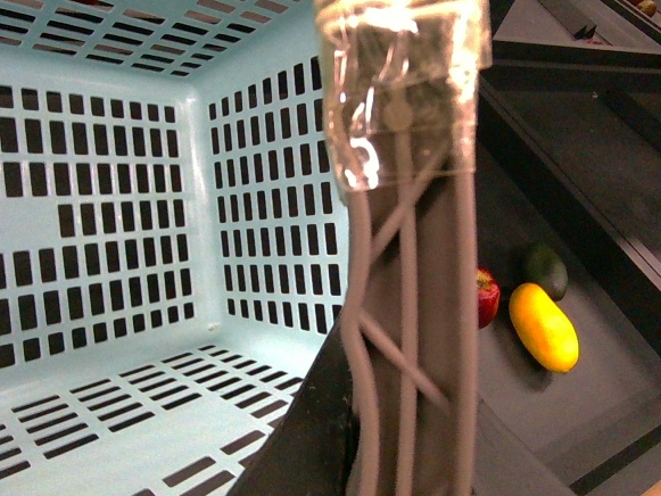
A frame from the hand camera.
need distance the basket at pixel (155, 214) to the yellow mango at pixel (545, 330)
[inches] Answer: roughly 20.1 inches
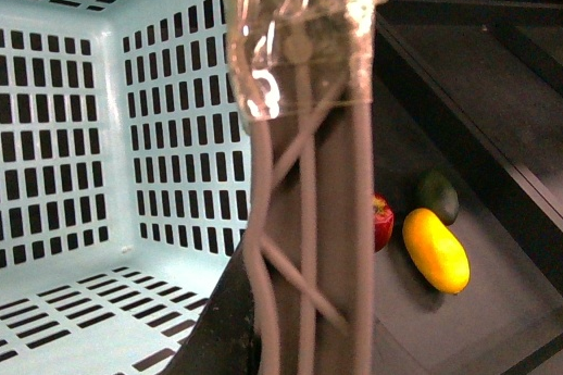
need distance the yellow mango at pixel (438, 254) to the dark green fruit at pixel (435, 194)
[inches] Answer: roughly 4.5 inches
